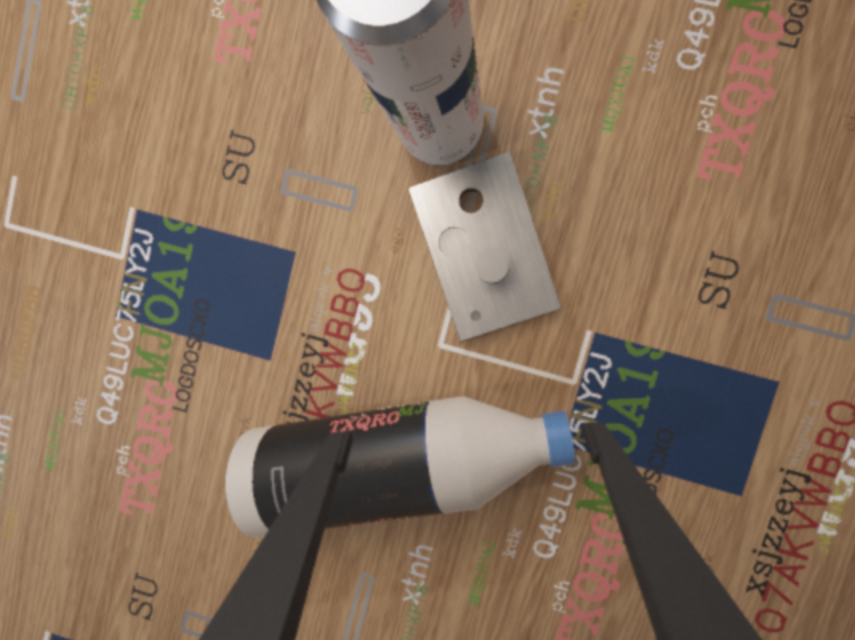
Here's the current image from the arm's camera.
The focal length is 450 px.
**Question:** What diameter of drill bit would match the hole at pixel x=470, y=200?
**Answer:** About 1.5 cm

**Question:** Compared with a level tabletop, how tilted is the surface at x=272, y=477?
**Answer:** About 17°

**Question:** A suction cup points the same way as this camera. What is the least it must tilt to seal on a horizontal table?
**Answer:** About 10°

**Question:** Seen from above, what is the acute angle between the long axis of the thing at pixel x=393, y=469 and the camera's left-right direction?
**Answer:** About 10°

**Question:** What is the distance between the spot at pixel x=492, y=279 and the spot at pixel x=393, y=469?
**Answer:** About 11.9 cm

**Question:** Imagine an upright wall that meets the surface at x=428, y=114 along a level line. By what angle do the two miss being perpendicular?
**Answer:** About 90°

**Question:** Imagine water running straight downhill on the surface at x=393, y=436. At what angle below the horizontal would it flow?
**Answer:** About 41°

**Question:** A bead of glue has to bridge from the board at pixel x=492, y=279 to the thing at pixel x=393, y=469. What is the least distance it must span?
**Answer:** About 3.5 cm

